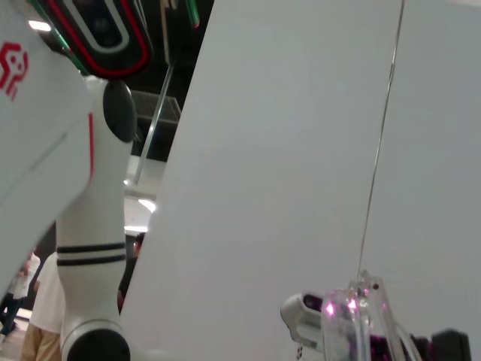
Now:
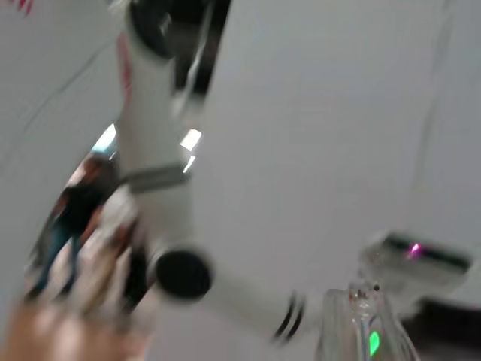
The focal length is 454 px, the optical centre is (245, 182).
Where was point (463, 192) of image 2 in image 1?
[403, 263]
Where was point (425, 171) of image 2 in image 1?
[368, 244]
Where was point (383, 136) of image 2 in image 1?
[328, 210]
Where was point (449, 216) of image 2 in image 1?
[391, 287]
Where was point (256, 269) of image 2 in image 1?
[208, 345]
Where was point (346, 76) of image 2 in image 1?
[292, 154]
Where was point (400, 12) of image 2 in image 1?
[339, 99]
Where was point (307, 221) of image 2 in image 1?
[259, 293]
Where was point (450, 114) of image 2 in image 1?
[387, 191]
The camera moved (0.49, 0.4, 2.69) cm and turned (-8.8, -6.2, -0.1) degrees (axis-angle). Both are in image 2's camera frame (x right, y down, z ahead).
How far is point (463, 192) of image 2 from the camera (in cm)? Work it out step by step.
In image 1: (403, 263)
Lens distortion: small
Corrected for the turn = (403, 263) rotated by (8.8, 6.2, 0.1) degrees = (457, 195)
Parallax in x = 457 - 463 = -6 px, too small to triangulate
Depth ~ 75.2 cm
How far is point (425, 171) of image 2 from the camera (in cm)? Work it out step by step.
In image 1: (368, 244)
Lens distortion: small
Corrected for the turn = (368, 244) rotated by (8.8, 6.2, 0.1) degrees = (421, 175)
Parallax in x = 421 - 425 = -4 px, too small to triangulate
Depth ~ 76.8 cm
